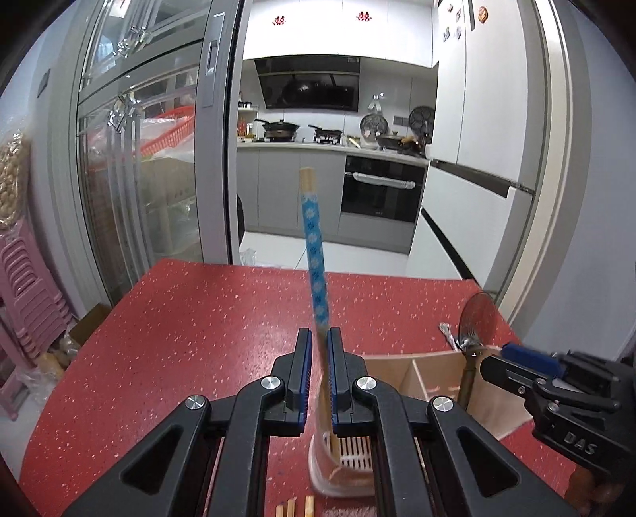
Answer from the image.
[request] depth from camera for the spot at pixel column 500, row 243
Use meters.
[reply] 0.470 meters.
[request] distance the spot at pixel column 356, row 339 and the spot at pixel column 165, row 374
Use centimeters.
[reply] 27.5 centimeters.
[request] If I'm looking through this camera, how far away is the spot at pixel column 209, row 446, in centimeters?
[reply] 5.8 centimeters.
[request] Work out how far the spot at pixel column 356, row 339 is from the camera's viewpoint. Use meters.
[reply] 0.351 meters.
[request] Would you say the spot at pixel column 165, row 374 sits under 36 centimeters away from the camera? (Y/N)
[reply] Y.
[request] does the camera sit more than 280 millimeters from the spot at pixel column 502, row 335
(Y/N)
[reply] Y.
